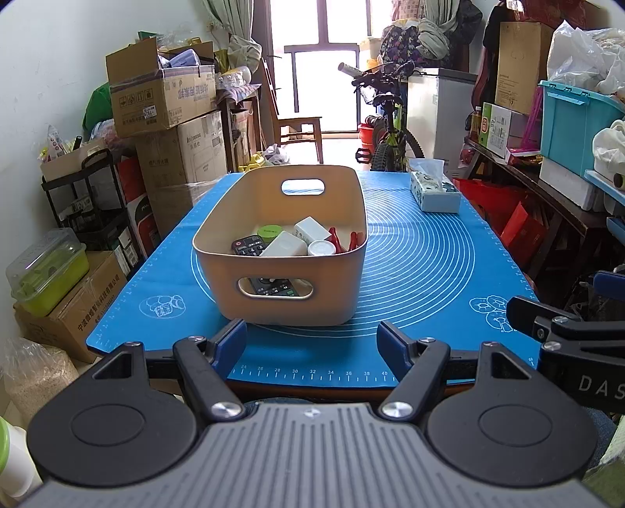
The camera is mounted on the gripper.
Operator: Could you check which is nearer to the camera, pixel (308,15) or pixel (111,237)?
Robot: pixel (111,237)
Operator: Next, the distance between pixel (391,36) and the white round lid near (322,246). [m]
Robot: about 2.288 meters
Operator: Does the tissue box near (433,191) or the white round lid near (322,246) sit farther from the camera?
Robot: the tissue box
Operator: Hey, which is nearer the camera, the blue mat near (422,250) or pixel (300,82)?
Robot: the blue mat near (422,250)
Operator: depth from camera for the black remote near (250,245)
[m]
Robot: about 0.444 meters
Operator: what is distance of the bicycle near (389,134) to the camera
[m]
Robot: about 1.195 meters
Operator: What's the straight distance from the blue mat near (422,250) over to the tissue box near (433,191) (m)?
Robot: about 0.171 meters
